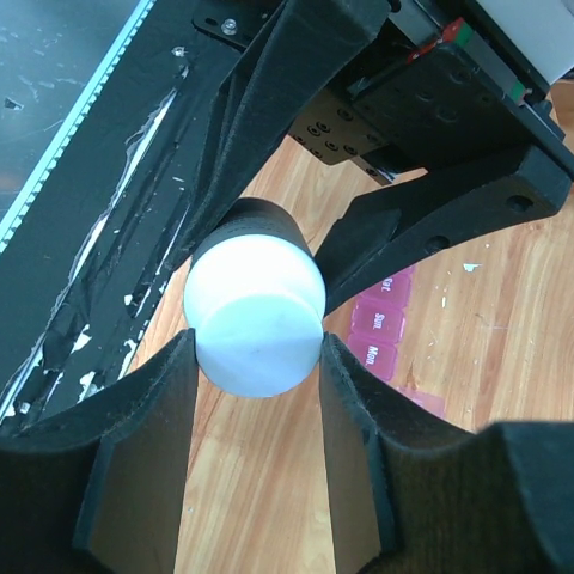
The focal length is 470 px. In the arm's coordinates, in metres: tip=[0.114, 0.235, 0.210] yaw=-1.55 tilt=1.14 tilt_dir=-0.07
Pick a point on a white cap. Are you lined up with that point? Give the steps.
White cap: pixel (255, 289)
Where the gripper would land, going straight down: (259, 345)
Offset right in the picture ≈ -0.005 m
Offset up in the picture ≈ 0.013 m
Picture right, in the arm's axes = (cos(yaw), sin(yaw)) = (cos(-1.55), sin(-1.55)) = (0.021, -1.000)
Picture up, in the arm's axes = (-sin(yaw), cos(yaw)) = (1.000, 0.021)
Move = offset right × picture right + offset up × picture up = -0.005 × (0.021, -1.000) + 0.013 × (1.000, 0.021) = (0.013, 0.005) m
Target = tip + move = (0.114, 0.235) + (0.013, 0.005) = (0.127, 0.240) m
Distance to move = √(0.013² + 0.005²) = 0.014 m
Lined up (within 0.02 m)? 0.014 < 0.02, so yes
